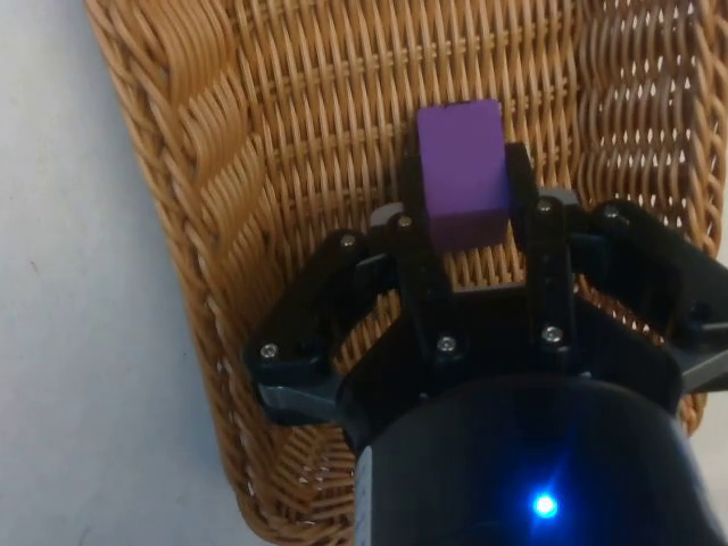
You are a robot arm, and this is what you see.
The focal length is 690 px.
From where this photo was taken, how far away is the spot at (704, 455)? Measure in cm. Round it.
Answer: 38 centimetres, roughly.
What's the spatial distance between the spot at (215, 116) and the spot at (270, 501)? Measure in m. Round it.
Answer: 0.15 metres
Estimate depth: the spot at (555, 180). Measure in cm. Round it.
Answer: That's 29 centimetres.
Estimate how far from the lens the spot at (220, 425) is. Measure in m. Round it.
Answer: The depth is 0.25 metres.
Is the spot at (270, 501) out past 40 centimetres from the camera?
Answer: no
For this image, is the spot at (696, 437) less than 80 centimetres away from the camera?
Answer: yes
